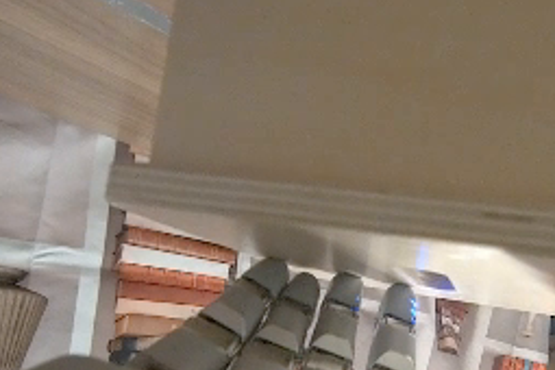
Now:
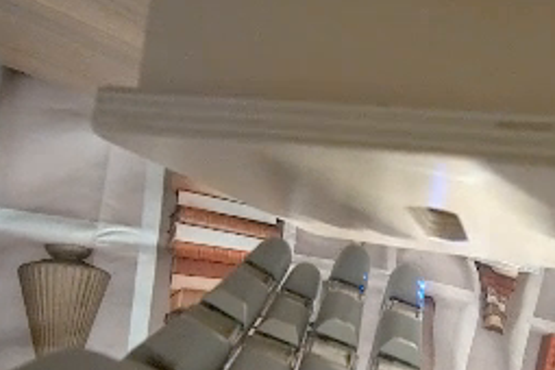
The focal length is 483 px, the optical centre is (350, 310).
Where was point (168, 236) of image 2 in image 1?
[114, 257]
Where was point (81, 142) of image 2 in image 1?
[17, 156]
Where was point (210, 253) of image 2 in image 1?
[159, 276]
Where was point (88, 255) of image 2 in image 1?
[22, 278]
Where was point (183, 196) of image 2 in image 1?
[131, 216]
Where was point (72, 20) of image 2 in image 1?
[9, 27]
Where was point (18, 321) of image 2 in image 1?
out of view
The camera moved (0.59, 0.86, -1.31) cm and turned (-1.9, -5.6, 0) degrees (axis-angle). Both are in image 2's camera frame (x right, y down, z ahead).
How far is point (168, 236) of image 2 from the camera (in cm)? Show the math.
Match in image 1: (114, 257)
Lens distortion: small
Without the rotation = (114, 257) rotated by (1.9, 5.6, 0) degrees = (169, 243)
Parallax in y = 243 - 236 = 7 px, too small to triangulate
Depth by eye ≈ 54.6 cm
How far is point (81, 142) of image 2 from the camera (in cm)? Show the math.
Match in image 1: (17, 156)
Lens distortion: small, but non-square pixels can throw off triangulation
Depth by eye ≈ 48.2 cm
